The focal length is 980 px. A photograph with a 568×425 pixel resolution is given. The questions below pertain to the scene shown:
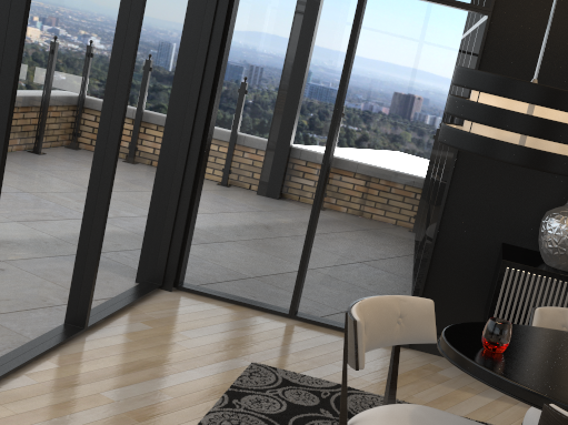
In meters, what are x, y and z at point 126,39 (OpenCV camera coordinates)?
(-0.73, -0.81, 4.72)

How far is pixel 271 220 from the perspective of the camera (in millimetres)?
5968

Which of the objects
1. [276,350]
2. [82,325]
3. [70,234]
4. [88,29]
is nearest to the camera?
[88,29]

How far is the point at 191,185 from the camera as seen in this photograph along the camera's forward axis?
5914 mm

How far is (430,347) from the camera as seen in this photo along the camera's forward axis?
5.85 meters

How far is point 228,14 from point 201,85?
0.44 m

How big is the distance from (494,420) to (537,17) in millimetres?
2280

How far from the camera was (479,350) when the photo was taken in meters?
3.27

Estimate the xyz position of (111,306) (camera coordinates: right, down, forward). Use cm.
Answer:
(-93, 51, 540)

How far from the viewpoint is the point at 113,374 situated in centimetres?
451

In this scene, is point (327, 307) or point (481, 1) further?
point (327, 307)

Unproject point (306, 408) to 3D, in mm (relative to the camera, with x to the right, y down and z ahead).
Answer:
(103, 907, 4498)

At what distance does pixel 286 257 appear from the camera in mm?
5981

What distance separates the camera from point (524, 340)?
3.53m

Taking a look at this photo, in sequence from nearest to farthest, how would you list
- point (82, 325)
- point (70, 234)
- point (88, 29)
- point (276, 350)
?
point (88, 29) → point (70, 234) → point (82, 325) → point (276, 350)

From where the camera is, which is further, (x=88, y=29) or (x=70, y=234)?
(x=70, y=234)

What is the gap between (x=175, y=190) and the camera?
592 cm

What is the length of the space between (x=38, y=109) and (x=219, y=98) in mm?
2004

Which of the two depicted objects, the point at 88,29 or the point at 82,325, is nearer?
the point at 88,29

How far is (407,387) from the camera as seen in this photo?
16.9ft

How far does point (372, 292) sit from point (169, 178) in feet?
4.54

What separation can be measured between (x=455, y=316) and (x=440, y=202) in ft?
2.29

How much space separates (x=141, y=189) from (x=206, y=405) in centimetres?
152
